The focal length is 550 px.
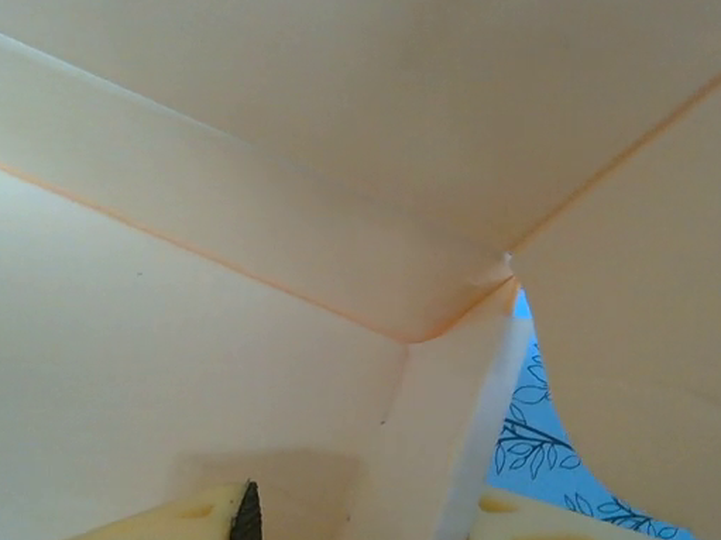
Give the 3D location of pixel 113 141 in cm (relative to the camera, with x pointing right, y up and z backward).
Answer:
(-4.1, 2.1, -9.1)

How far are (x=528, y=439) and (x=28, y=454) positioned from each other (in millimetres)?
104

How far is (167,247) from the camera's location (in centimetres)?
11.1

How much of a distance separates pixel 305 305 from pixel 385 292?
21 mm

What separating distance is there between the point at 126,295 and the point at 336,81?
2.67 inches

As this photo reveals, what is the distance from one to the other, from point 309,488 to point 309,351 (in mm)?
26

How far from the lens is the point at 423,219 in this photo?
0.08 meters

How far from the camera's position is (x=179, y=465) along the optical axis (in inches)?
3.96

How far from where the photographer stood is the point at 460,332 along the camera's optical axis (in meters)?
0.09

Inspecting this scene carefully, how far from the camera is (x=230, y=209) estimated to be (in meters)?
0.09

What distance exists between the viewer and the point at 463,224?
0.247ft

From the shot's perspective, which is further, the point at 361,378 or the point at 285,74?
the point at 361,378

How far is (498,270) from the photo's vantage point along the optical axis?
8.1 cm

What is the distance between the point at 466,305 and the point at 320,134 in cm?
3.8

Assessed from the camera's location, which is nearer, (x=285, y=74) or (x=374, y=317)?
(x=285, y=74)

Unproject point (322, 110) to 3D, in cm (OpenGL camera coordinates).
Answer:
(-0.5, 2.0, -7.0)

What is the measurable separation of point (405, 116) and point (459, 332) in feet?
0.14

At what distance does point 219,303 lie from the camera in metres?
0.11

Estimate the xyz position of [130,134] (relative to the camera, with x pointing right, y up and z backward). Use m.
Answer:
(-0.037, 0.022, -0.088)

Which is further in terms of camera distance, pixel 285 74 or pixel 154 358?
pixel 154 358

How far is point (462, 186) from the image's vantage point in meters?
0.07
